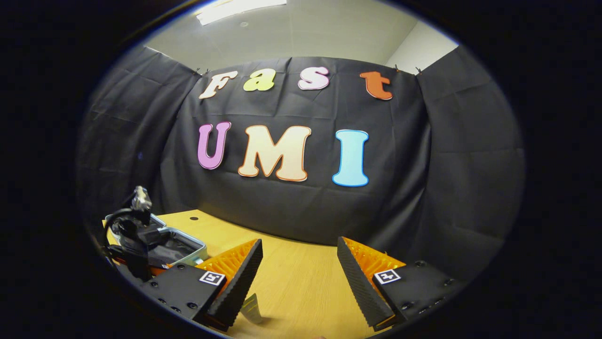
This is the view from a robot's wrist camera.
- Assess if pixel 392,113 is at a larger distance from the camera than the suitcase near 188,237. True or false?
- True
